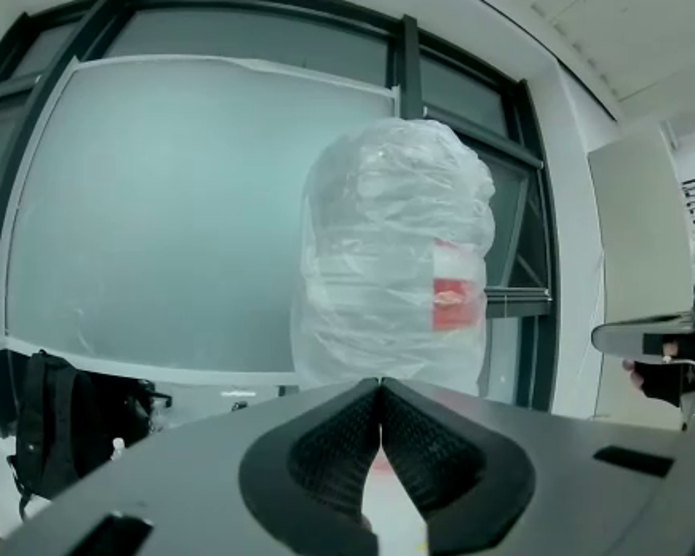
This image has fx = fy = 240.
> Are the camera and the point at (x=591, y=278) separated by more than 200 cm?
No.
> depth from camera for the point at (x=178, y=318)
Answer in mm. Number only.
710
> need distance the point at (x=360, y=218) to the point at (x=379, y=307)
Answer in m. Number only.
0.093
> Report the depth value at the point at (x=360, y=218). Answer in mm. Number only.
244
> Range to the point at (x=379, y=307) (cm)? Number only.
23.4
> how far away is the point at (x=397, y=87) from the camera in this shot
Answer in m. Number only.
0.897
